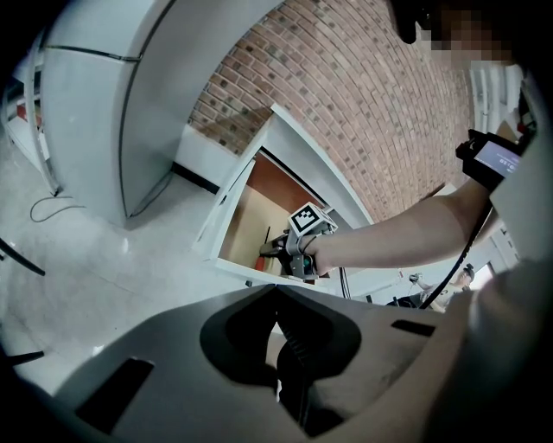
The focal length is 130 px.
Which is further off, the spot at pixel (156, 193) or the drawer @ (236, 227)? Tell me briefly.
Probably the spot at pixel (156, 193).

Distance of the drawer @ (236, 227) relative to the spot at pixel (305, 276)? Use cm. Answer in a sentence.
It's about 21.9cm.

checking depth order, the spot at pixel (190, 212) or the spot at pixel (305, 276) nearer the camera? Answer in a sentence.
I'd say the spot at pixel (305, 276).

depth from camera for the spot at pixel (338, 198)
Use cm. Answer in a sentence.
I'd say 41.1cm.

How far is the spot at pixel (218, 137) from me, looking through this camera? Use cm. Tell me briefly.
Close to 70.9cm.

